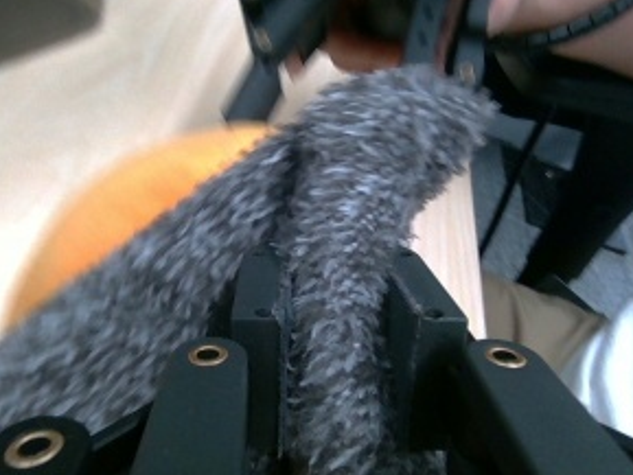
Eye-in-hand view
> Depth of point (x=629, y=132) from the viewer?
The depth is 40.6 centimeters.
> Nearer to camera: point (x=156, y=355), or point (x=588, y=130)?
Closer: point (x=156, y=355)
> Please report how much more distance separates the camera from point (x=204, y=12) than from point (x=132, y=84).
By about 7.5 centimeters.
